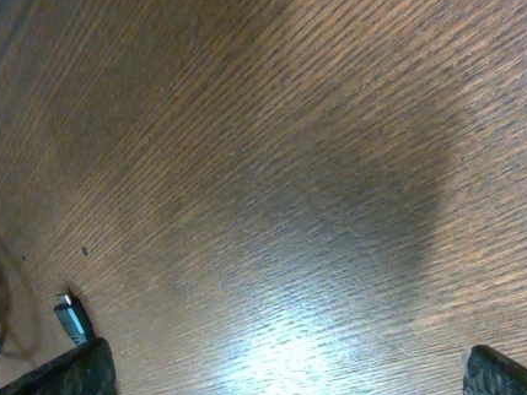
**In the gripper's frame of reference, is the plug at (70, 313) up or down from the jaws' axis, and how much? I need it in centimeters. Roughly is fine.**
8 cm down

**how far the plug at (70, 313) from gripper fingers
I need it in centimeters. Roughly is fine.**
approx. 19 cm

